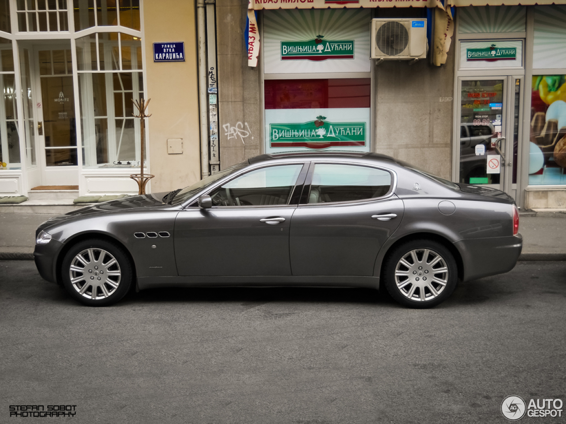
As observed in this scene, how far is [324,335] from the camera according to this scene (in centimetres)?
527

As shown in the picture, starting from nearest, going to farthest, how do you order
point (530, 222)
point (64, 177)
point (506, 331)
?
point (506, 331) < point (530, 222) < point (64, 177)

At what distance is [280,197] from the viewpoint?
6.10m

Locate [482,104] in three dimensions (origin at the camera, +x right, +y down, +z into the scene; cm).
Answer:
(362, -196, 1112)

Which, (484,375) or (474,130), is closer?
(484,375)

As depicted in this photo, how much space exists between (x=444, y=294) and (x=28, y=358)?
3771mm

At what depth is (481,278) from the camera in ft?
22.6

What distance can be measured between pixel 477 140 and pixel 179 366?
829cm

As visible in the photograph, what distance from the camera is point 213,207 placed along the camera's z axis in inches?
239

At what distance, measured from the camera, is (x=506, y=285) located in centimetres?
691

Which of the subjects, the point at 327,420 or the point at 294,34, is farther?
the point at 294,34

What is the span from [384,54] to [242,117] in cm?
272

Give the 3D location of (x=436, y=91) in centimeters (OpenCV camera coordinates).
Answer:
(277, -217, 1104)

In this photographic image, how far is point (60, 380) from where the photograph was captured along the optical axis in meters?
4.34

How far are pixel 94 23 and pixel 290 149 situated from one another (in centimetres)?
429

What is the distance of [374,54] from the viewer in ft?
34.3

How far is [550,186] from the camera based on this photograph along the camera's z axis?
1131 cm

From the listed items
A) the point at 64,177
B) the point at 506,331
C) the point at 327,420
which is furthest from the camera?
the point at 64,177

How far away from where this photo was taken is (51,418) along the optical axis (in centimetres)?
379

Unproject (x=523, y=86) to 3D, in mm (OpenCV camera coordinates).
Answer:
(4335, -2261, 11047)

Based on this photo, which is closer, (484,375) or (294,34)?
(484,375)

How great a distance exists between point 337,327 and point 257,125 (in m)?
6.31

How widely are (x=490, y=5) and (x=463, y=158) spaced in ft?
8.79
